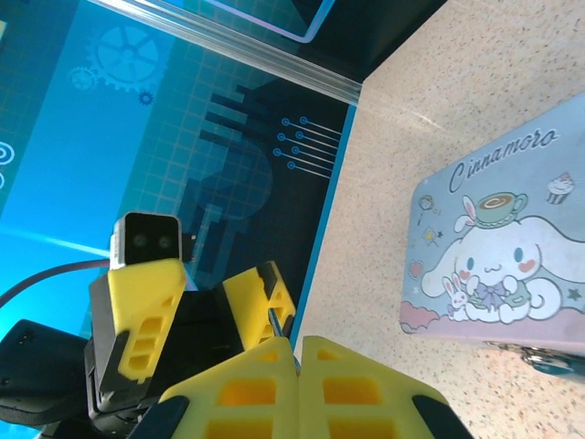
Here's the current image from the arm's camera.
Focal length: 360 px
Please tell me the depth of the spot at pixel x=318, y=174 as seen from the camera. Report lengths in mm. 831 millimetres
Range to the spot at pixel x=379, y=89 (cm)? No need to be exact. 68 centimetres
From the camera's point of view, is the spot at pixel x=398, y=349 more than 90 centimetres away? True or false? False
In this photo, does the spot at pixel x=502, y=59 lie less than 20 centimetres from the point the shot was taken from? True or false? False
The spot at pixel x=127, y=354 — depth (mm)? 168 millimetres
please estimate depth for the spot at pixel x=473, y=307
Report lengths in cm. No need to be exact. 21 centimetres
